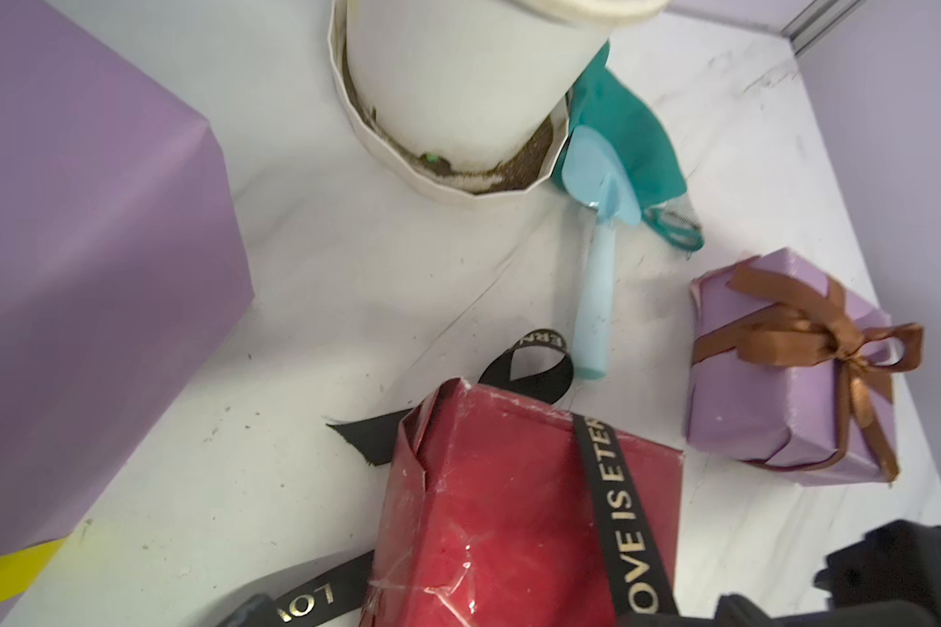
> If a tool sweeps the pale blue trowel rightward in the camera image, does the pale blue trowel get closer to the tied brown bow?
yes
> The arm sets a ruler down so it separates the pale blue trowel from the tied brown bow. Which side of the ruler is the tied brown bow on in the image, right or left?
right
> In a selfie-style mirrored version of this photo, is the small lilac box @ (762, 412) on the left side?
yes
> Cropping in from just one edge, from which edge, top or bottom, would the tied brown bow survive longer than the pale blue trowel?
top
